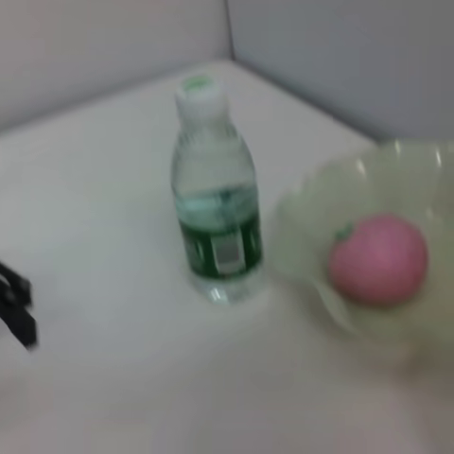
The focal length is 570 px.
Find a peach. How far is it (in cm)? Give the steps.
Position in the image: (378, 260)
Opposite edges: (346, 297), (417, 229)
Apparent span = √((417 - 346)² + (297 - 229)²) = 98 px
True span ≈ 6.6 cm
Depth = focal length × true span / apparent span = 570 × 6.6 / 98 = 38.4 cm
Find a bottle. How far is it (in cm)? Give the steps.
Position in the image: (218, 218)
Opposite edges: (174, 196), (256, 181)
Apparent span = √((256 - 174)² + (196 - 181)²) = 83 px
True span ≈ 5.8 cm
Depth = focal length × true span / apparent span = 570 × 5.8 / 83 = 39.8 cm
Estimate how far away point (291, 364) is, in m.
0.391
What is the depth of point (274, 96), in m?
0.700
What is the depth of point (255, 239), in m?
0.412
